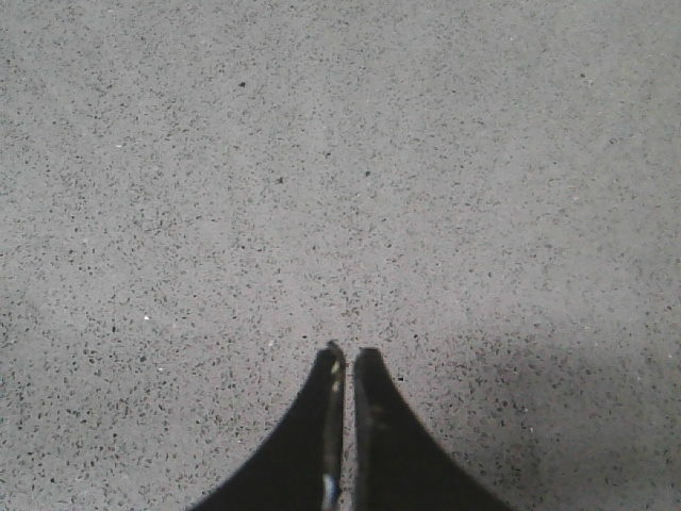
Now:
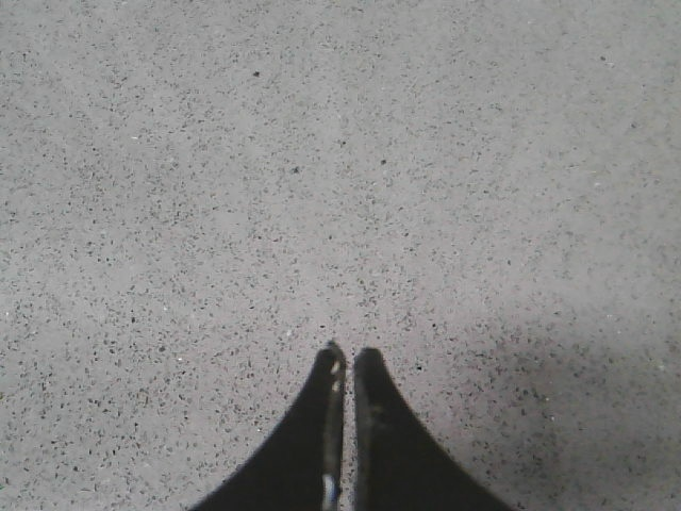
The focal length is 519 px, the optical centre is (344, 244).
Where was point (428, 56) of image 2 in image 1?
[412, 70]
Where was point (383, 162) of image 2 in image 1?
[367, 173]
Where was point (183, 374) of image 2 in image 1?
[164, 384]
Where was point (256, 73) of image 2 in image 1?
[242, 84]
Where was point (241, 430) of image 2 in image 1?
[221, 441]
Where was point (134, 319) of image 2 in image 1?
[115, 329]
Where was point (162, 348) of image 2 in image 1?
[143, 358]
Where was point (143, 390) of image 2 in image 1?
[122, 400]
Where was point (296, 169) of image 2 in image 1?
[280, 180]
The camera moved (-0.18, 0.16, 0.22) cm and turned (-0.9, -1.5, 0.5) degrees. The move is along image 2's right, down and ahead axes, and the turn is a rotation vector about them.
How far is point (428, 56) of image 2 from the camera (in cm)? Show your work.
Same point in image 1: (412, 70)
Lens distortion: small
With the camera's turn undone = (412, 70) rotated by (0.9, 1.5, -0.5) degrees = (425, 60)
Disparity in y = 60 − 56 = 4 px, too small to triangulate
Depth by eye ≈ 39.8 cm
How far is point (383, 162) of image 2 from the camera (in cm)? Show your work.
Same point in image 1: (367, 173)
Lens distortion: small
With the camera's turn undone = (367, 173) rotated by (0.9, 1.5, -0.5) degrees = (380, 164)
Disparity in x = 380 − 383 = -3 px, too small to triangulate
Depth by eye ≈ 35.8 cm
